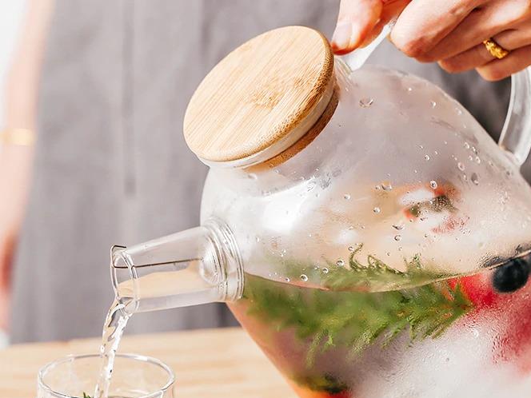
Give me the direct distance from the bamboo lid seen at <261, 97> to the rosemary sprig seen at <358, 306>.
1: 0.22 metres
2: 0.10 metres
3: 0.15 metres
4: 0.32 metres
2
please estimate depth for the strawberry slice seen at <324, 397>
1: 0.72 metres
2: 0.47 metres
1
Camera distance of the glass teapot seen at <376, 250>?
1: 0.67 metres
2: 0.29 metres
3: 1.02 metres
4: 0.44 metres
1
Camera-to-rosemary sprig seen at <358, 306> range?
1: 0.34 metres
2: 0.17 metres
3: 0.68 metres
4: 1.35 metres
3
